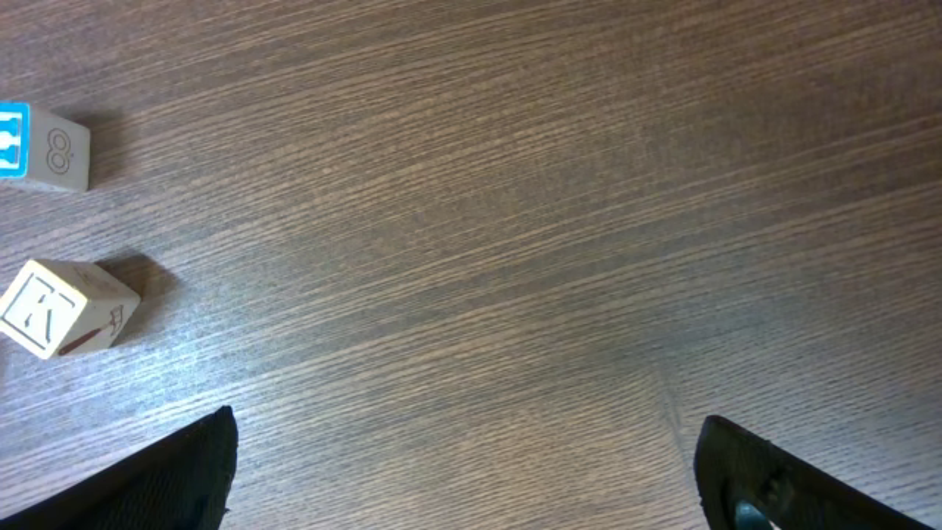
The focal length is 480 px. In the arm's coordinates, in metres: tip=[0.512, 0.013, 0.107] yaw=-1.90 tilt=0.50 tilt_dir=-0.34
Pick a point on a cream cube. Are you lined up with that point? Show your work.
Cream cube: at (66, 304)
Spot straight below the gripper: (466, 362)
Offset right in the image ~ -0.156 m
Offset up in the image ~ 0.025 m
Image right, in the arm's axes = (cos(yaw), sin(yaw)) = (cos(-1.90), sin(-1.90)) = (-0.323, -0.946)
Image up, in the arm's axes = (-sin(yaw), cos(yaw)) = (0.946, -0.323)
Move = offset right * image right + offset up * image up = -0.156 * (-0.323, -0.946) + 0.025 * (0.946, -0.323) = (0.074, 0.140) m
Target = tip + move = (0.512, 0.013) + (0.074, 0.140) = (0.586, 0.153) m
Length of the move = sqrt(0.074**2 + 0.140**2) = 0.158 m
Lined up (within 0.02 m)? 0.158 >= 0.02, so no
